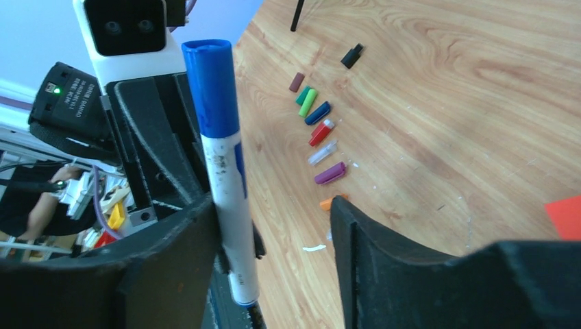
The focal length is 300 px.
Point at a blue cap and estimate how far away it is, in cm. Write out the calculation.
Location: (208, 56)
Endpoints: (191, 91), (235, 85)
Size in the image = sqrt((235 - 191)^2 + (91 - 85)^2) = 44 px
Real size ≈ 1.4 cm
Depth = focal length * real size / size in the image = 300 * 1.4 / 44 = 9.5 cm
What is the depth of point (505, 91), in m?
0.25
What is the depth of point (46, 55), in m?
0.65
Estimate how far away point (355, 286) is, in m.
0.09
